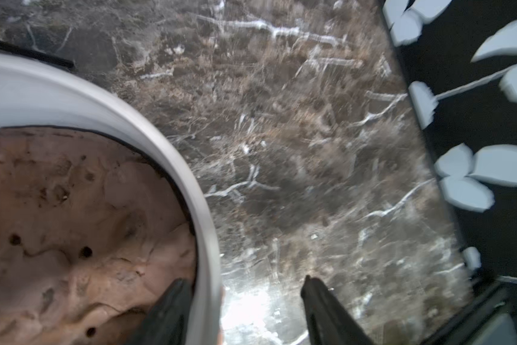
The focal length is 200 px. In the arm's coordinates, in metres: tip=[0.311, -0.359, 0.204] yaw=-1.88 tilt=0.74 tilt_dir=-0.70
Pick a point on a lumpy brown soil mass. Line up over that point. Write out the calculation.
Lumpy brown soil mass: at (79, 241)
Where the gripper would land: (199, 243)
Offset right in the image ≈ -0.092 m
Offset up in the image ≈ 0.016 m
Image right, in the arm's axes = (cos(yaw), sin(yaw)) = (cos(-1.88), sin(-1.88)) = (-0.304, -0.953)
Image up, in the arm's axes = (-sin(yaw), cos(yaw)) = (0.953, -0.304)
Move = offset right × image right + offset up × image up = -0.092 × (-0.304, -0.953) + 0.016 × (0.953, -0.304) = (0.043, 0.083) m
Target = tip + move = (0.311, -0.359) + (0.043, 0.083) = (0.354, -0.276) m
Distance to move = √(0.043² + 0.083²) = 0.093 m
Already lined up (within 0.02 m)? 0.093 ≥ 0.02, so no
